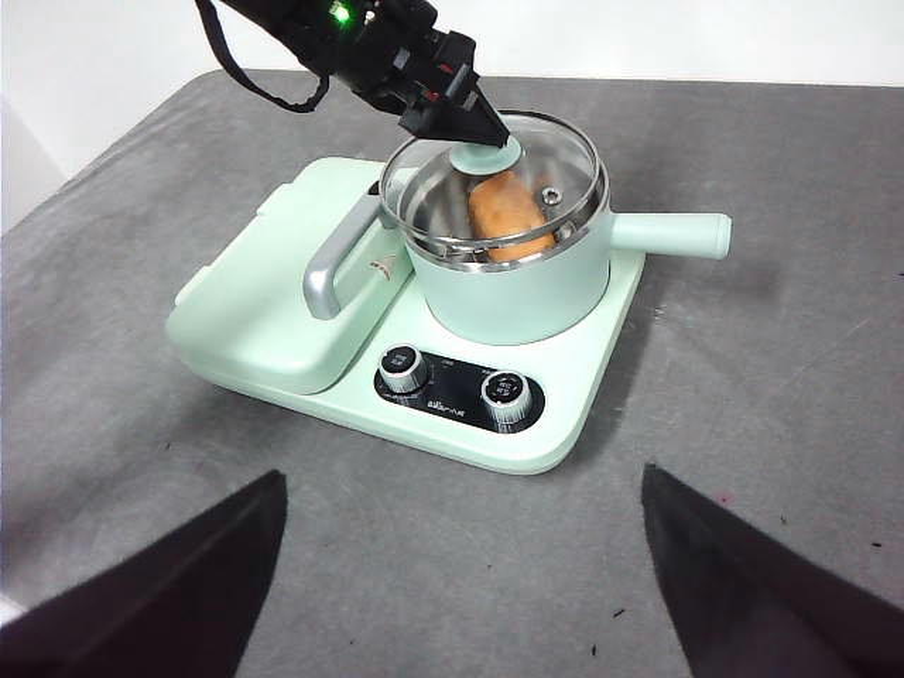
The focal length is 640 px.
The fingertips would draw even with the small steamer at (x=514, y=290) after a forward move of 12.3 in.
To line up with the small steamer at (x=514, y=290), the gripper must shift right.
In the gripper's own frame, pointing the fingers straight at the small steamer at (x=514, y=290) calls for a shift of 1.4 in to the right and 2.2 in down.
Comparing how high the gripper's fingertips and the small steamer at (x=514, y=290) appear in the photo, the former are lower.
